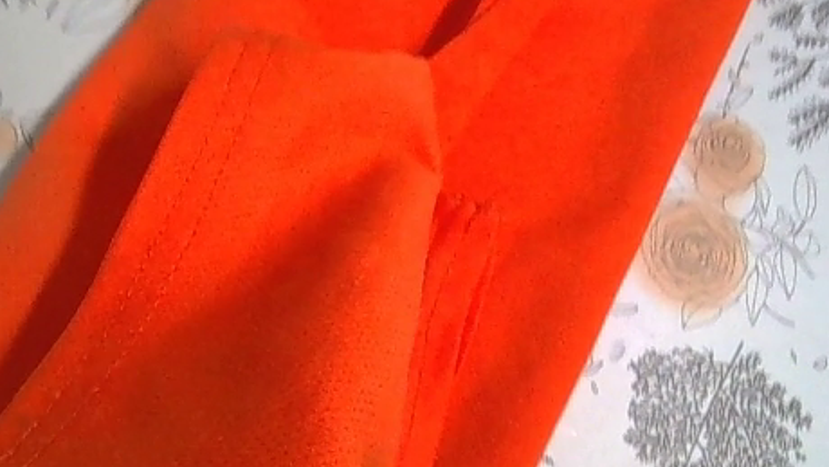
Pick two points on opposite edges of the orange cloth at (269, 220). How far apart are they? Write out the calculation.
Real size ~ 18.0 cm
Edge pixels: (71, 96), (563, 404)
Apparent size = sqrt((563 - 71)**2 + (404 - 96)**2) = 580 px
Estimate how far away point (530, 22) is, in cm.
24.6
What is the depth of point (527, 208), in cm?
23.0
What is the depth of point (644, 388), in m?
0.23
